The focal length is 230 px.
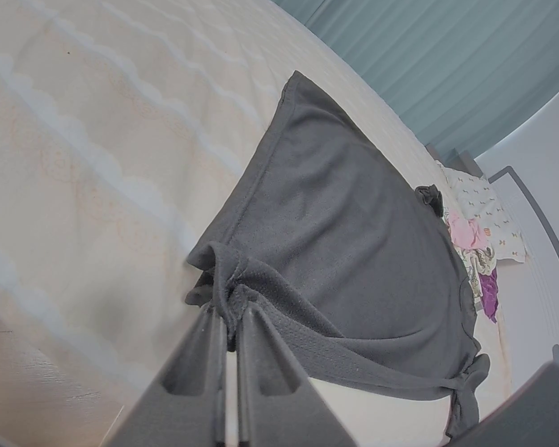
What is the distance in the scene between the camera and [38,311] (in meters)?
0.06

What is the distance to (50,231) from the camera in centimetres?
7.3

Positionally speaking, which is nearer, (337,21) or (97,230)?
(97,230)

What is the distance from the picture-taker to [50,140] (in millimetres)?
79

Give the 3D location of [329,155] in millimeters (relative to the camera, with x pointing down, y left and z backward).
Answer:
(-79, -61, -272)

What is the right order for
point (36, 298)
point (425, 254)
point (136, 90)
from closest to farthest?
point (36, 298)
point (136, 90)
point (425, 254)

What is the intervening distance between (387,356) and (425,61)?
70.50 inches

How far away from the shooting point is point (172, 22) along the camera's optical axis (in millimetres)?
203

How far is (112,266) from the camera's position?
0.09 m

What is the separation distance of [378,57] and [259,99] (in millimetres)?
1562

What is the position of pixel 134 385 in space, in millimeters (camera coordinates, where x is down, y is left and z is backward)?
(77, 61, -83)

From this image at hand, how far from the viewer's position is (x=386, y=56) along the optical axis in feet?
4.14

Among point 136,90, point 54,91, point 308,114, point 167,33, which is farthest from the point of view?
point 308,114

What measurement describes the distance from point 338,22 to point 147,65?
5.215ft

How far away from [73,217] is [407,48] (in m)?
1.84

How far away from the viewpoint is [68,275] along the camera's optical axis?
0.07 metres

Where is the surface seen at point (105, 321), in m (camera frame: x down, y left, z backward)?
(0.047, 0.073, -0.082)

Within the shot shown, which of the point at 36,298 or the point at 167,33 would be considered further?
the point at 167,33

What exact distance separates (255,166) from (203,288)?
109 millimetres

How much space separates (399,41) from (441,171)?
0.87m

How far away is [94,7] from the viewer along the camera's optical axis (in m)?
0.13

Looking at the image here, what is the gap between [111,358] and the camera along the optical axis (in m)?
0.08

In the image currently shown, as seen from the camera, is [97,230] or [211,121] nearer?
[97,230]
